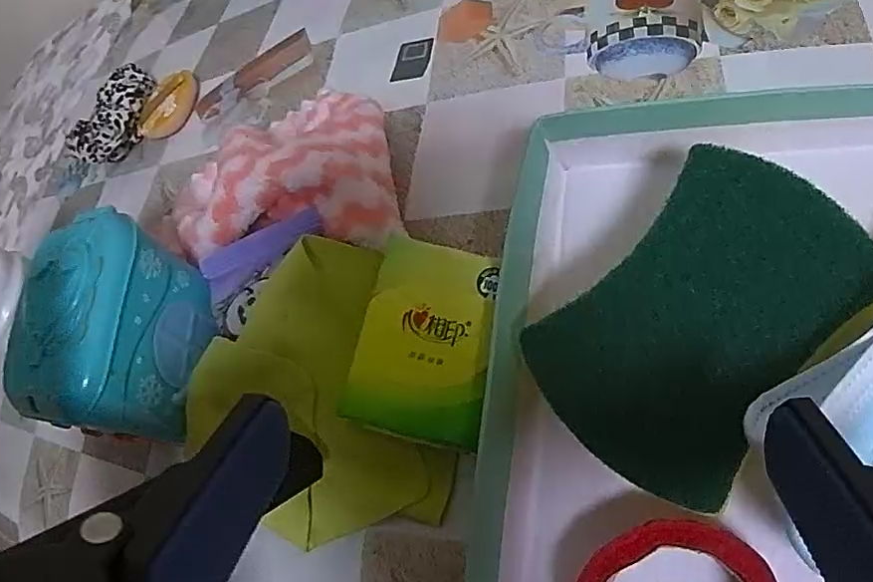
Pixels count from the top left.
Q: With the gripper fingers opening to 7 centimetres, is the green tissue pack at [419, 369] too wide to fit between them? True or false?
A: false
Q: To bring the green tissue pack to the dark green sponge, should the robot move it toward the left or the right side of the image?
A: right
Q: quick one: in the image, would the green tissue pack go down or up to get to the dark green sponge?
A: up
